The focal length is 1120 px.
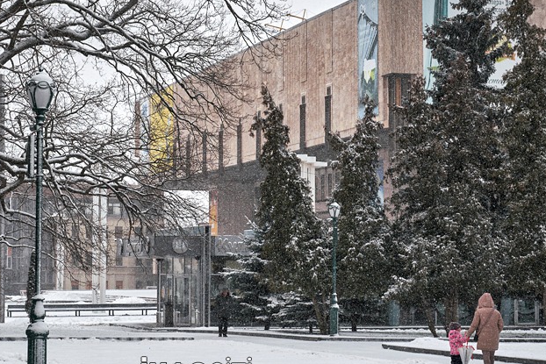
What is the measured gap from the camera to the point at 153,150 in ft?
106

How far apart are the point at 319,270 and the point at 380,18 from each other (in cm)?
3489

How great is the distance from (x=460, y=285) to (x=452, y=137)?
209 inches

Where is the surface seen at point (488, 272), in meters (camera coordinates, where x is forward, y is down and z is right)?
(39.61, 3.17, 7.55)

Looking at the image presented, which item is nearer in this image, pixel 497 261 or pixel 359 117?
pixel 497 261

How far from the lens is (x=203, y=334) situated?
40315 millimetres

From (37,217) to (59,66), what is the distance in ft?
52.5

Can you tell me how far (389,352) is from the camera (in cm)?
3061

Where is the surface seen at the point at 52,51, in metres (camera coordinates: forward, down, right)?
(30.11, -3.55, -5.99)

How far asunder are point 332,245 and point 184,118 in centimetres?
1421

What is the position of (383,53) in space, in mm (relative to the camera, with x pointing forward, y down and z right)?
(74053, -8527, 7268)

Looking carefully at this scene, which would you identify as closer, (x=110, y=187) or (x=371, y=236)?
(x=110, y=187)

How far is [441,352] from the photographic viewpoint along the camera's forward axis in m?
29.5

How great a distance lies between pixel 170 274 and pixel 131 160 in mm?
19691

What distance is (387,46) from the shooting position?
74.0 m

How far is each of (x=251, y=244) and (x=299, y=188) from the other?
6.44 m

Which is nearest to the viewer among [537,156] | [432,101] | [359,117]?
[537,156]

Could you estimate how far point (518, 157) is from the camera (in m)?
39.4

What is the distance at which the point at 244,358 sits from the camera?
2285 centimetres

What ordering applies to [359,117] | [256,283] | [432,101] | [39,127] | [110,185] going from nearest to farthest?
[39,127], [110,185], [256,283], [432,101], [359,117]

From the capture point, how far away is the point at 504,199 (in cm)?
4217

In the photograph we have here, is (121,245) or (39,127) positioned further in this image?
(121,245)

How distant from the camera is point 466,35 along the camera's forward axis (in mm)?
52848
